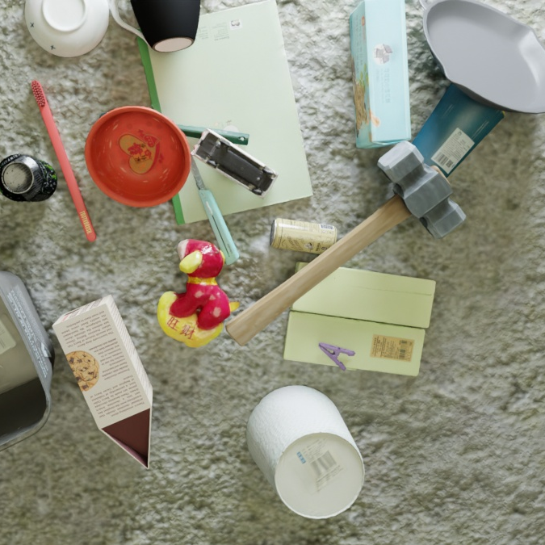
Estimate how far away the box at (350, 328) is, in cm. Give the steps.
Opposite edges: (290, 309), (425, 330)
Actual size ≈ 18.0 cm
Apparent size = sqrt((425 - 290)^2 + (330 - 309)^2) = 137 px
Focal length ≈ 740 px
Distance = focal length * actual size / apparent size = 740 * 18.0 / 137 = 97.2 cm
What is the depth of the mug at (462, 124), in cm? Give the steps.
Opposite edges: (472, 98), (427, 164)
Actual size ≈ 10.1 cm
Apparent size = sqrt((472 - 427)^2 + (164 - 98)^2) = 80 px
Distance = focal length * actual size / apparent size = 740 * 10.1 / 80 = 93.4 cm
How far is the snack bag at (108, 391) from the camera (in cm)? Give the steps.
Opposite edges: (78, 307), (147, 466)
Actual size ≈ 21.8 cm
Apparent size = sqrt((147 - 78)^2 + (466 - 307)^2) = 173 px
Distance = focal length * actual size / apparent size = 740 * 21.8 / 173 = 93.2 cm
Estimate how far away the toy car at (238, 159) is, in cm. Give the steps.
Opposite edges: (198, 141), (271, 185)
Actual size ≈ 10.7 cm
Apparent size = sqrt((271 - 198)^2 + (185 - 141)^2) = 85 px
Distance = focal length * actual size / apparent size = 740 * 10.7 / 85 = 93.2 cm
